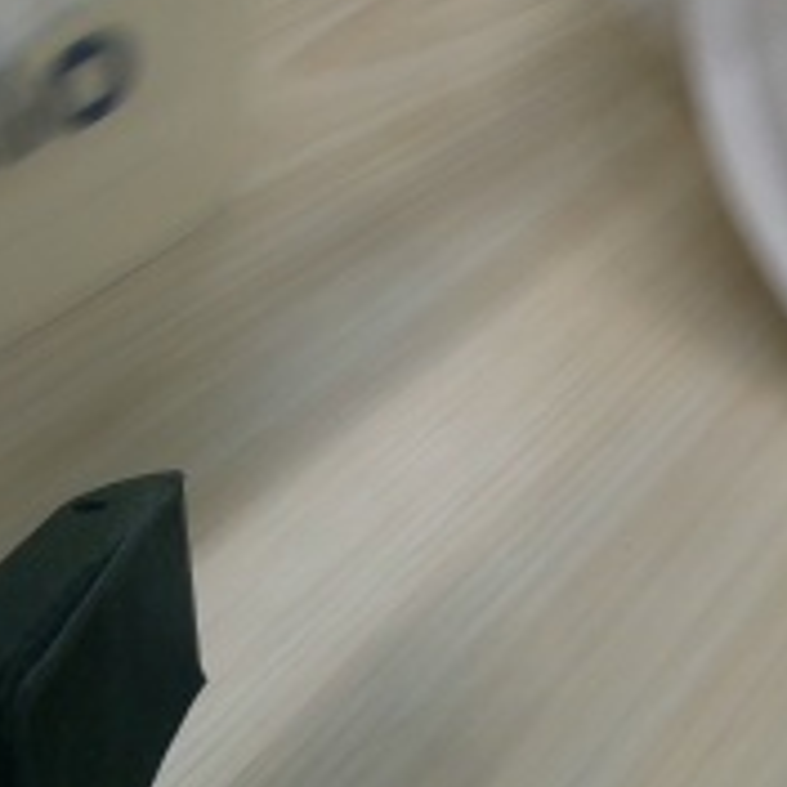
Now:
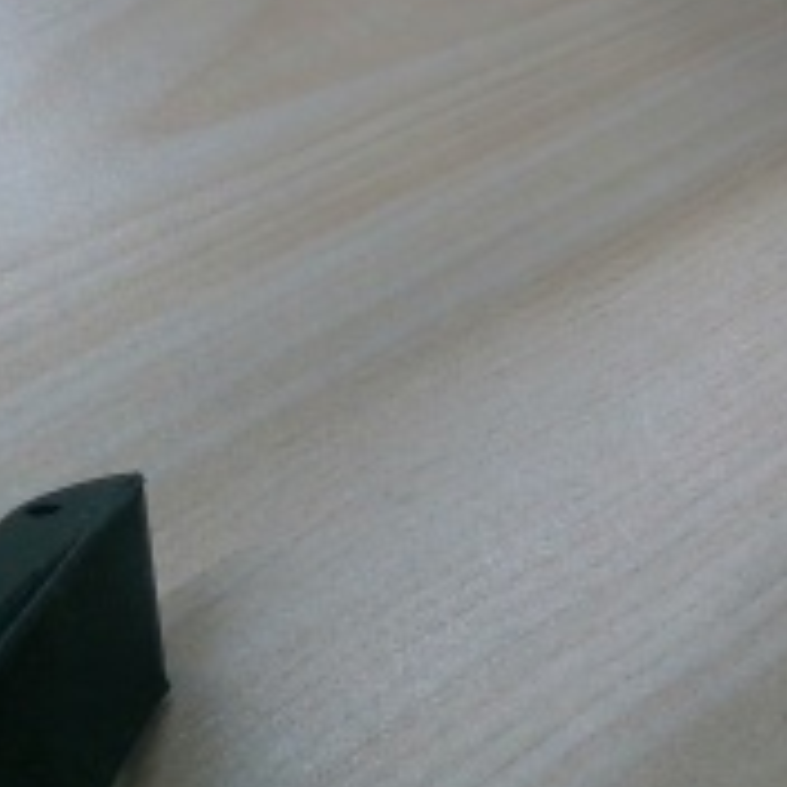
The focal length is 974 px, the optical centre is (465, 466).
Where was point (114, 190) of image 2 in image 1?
out of view
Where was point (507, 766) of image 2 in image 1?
out of view
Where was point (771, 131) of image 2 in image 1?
out of view
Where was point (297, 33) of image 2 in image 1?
out of view
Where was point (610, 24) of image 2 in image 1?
out of view
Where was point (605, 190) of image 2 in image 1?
out of view
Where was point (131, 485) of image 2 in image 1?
on the gripper
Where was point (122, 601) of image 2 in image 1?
on the gripper
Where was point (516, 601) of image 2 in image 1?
out of view
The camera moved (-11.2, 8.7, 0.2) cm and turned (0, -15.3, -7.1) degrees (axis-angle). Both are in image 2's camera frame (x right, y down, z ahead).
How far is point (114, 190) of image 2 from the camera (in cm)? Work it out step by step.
Same point in image 1: out of view, so can't triangulate
Estimated depth ~ 14.2 cm
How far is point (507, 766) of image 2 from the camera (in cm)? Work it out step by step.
Same point in image 1: out of view, so can't triangulate
Estimated depth ~ 10.4 cm
